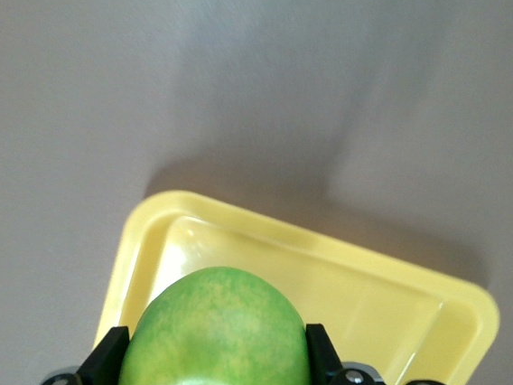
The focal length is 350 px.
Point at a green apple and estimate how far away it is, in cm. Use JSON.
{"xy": [217, 353], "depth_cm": 11.8}
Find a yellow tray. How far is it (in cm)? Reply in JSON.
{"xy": [414, 322], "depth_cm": 26.5}
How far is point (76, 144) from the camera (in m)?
0.228
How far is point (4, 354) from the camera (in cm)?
27.5
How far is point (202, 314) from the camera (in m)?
0.127
